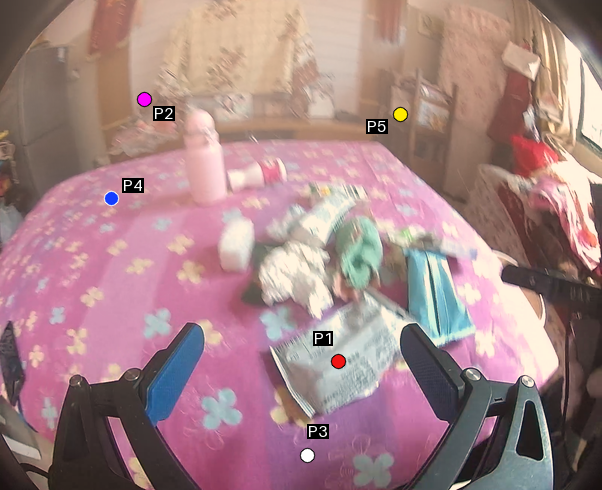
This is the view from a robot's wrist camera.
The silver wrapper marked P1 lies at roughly 17.2 cm from the camera.
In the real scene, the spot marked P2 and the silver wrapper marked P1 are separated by 197.0 cm, point to point.
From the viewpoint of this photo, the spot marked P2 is 110.5 cm away.
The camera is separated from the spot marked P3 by 13.3 cm.
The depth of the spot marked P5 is 126.0 cm.
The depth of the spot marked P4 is 42.6 cm.
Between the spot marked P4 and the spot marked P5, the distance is 166.6 cm.
